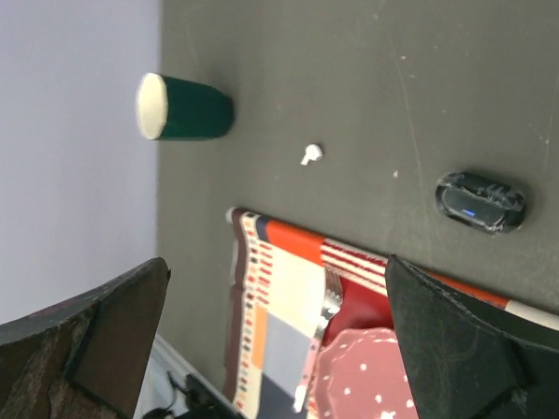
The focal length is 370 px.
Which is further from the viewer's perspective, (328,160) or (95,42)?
(95,42)

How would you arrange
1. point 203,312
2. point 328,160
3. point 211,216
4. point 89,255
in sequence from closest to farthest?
point 328,160 → point 211,216 → point 203,312 → point 89,255

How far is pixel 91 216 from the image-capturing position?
0.710m

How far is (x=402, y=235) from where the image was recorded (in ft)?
1.143

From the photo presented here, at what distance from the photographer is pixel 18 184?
622 millimetres

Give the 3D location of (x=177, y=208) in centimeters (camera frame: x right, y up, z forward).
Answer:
(-18.8, 0.2, 67.6)

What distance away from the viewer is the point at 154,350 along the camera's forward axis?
0.798 m

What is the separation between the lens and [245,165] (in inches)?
20.46

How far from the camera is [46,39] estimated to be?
611mm

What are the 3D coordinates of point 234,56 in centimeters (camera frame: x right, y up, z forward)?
(-6.4, 21.7, 52.3)

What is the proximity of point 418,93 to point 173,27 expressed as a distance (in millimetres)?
495

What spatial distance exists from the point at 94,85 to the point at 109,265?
0.350 metres

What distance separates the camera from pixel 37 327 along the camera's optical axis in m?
0.078

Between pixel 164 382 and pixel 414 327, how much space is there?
0.789 metres

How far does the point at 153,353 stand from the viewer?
803mm

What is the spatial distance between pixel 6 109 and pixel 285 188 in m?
0.485

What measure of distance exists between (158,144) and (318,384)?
52.7 centimetres

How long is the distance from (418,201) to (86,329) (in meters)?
0.305

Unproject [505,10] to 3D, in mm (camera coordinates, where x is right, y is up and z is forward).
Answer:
(171, 151, 273)

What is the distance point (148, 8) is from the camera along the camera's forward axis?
2.328 feet

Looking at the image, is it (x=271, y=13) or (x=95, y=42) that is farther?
(x=95, y=42)

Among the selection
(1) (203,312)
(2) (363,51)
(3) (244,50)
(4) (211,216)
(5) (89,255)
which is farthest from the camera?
(5) (89,255)

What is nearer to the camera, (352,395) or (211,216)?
(352,395)
